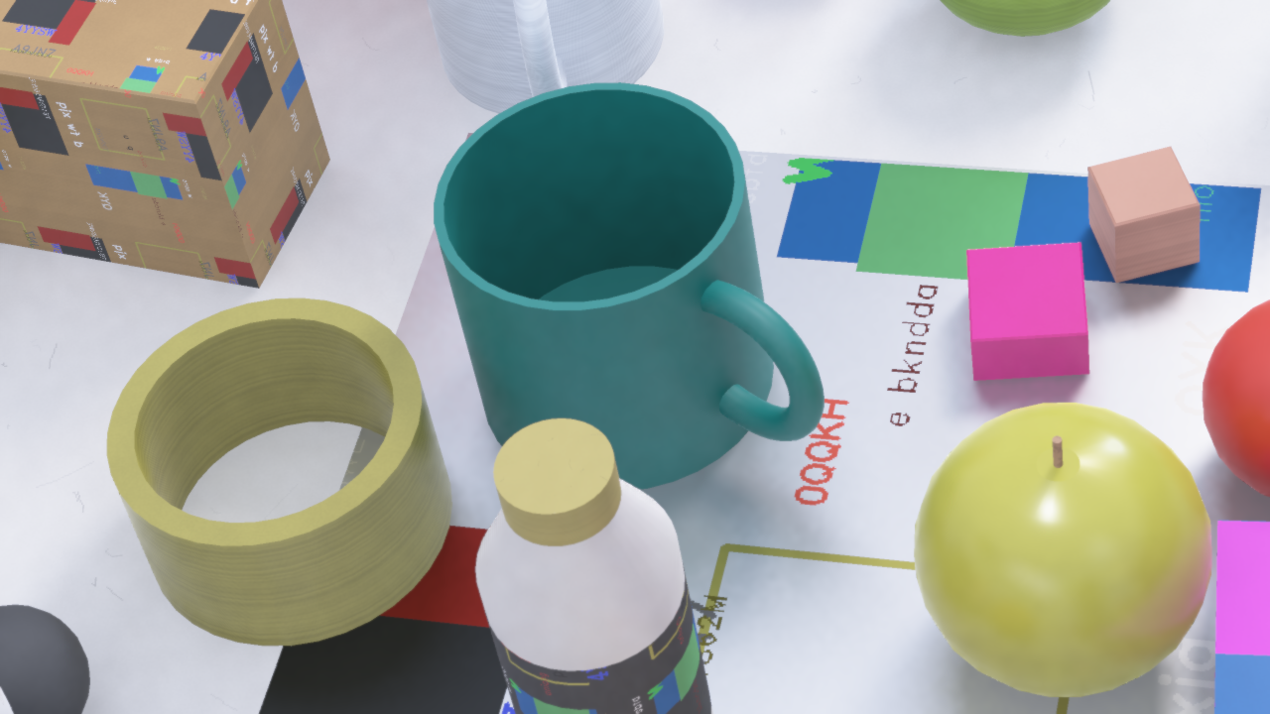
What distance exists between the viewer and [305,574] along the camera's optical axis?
0.836m

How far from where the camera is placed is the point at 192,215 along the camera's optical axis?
93.6 centimetres

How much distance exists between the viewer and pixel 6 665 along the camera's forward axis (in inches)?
32.16

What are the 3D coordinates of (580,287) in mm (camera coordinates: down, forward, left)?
(-22, 930, 17)

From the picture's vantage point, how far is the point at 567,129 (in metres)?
0.886

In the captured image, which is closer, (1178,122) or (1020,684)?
(1020,684)

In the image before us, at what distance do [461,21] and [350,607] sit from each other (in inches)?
8.46

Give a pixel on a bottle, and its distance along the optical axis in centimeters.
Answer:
[585, 583], 73.4 centimeters

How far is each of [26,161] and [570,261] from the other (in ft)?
0.580

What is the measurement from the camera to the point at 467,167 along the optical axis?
869mm

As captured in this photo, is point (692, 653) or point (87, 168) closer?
point (692, 653)

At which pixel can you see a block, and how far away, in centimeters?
[1027,311], 87.9 centimeters

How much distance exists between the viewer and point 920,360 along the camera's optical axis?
89.7 cm

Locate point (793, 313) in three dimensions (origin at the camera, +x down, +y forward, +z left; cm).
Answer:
(-1.3, 91.6, -4.9)

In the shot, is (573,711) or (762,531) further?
(762,531)

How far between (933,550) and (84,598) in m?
0.262

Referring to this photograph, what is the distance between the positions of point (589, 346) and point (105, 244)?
0.691 ft

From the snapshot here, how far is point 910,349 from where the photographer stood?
0.900 metres

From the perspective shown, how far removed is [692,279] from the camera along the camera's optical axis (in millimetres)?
825
